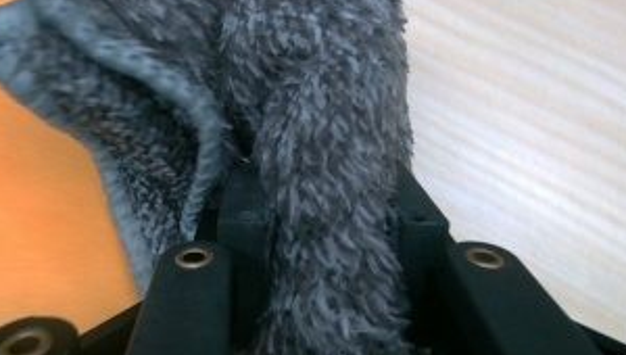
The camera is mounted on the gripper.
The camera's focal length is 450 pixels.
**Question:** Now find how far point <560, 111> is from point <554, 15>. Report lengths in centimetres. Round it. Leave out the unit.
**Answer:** 5

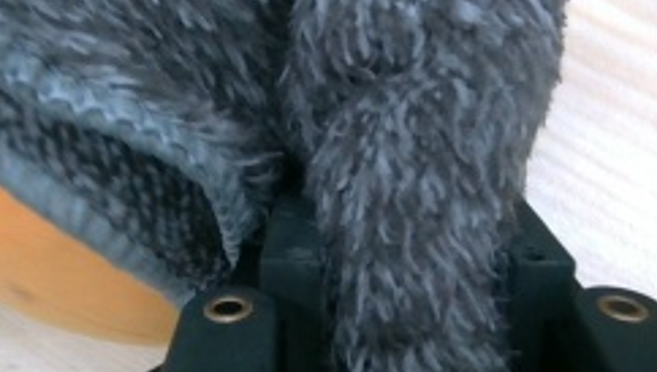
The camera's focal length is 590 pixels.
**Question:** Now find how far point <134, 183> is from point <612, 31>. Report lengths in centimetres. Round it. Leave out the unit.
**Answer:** 18

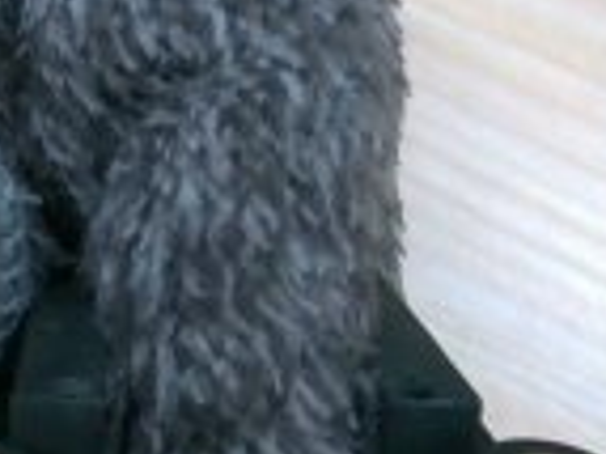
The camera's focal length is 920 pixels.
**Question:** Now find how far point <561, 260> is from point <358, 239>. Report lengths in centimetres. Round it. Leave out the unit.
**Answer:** 11

